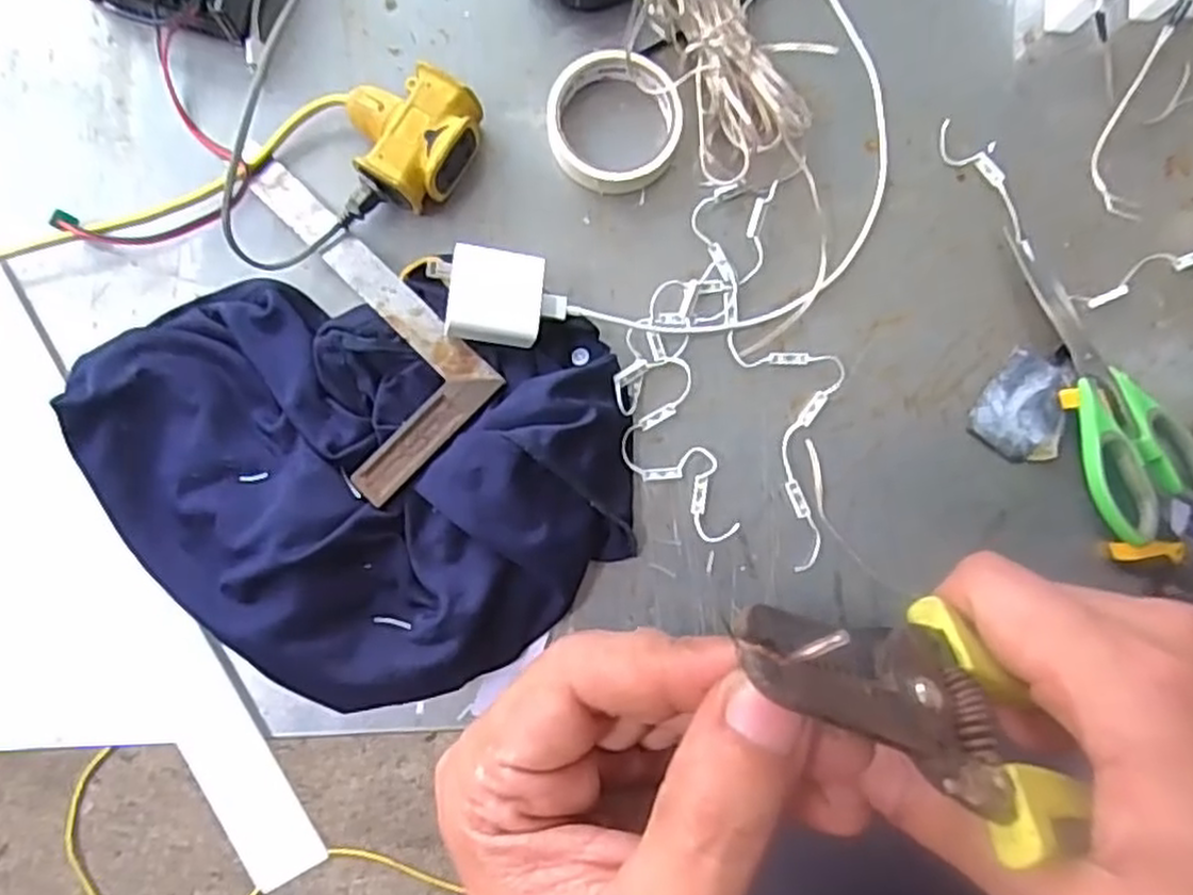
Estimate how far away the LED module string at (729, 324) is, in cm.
53.5
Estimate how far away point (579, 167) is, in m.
0.525
